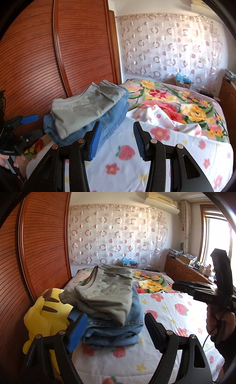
The white strawberry-print sheet at pixel x=169, y=310 sits 30.7cm from the camera.
The direct distance between the wooden cabinet at pixel x=184, y=271 and the yellow plush toy at pixel x=42, y=314 works out to 205.8cm.
The scene depth at the wooden cabinet at pixel x=184, y=271 is 138.9cm.
The yellow plush toy at pixel x=42, y=314 is at a depth of 31.9cm.
